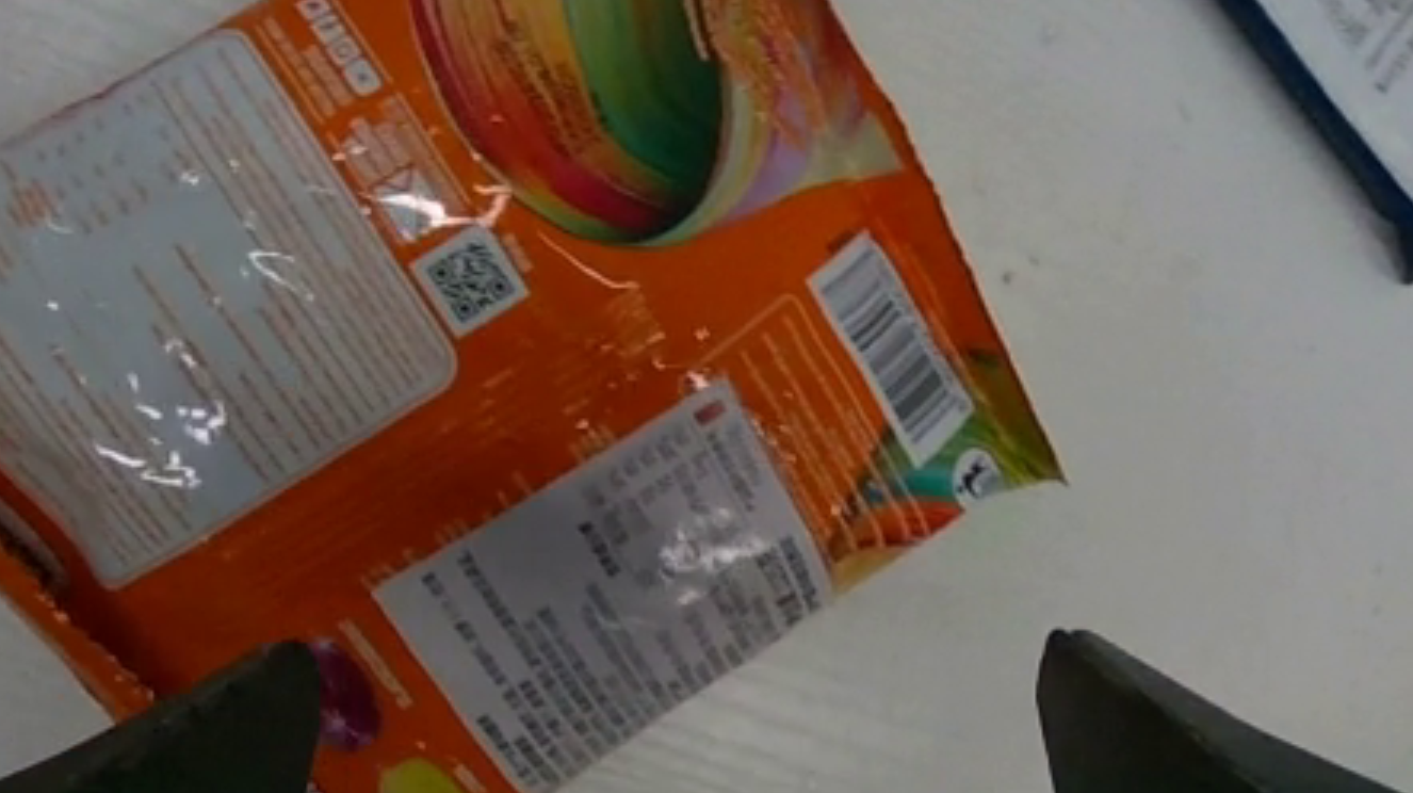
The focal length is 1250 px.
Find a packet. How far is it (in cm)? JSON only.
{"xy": [490, 327], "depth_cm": 17.4}
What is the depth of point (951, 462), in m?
0.210
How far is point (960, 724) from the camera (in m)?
0.250
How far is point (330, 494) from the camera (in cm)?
17.3
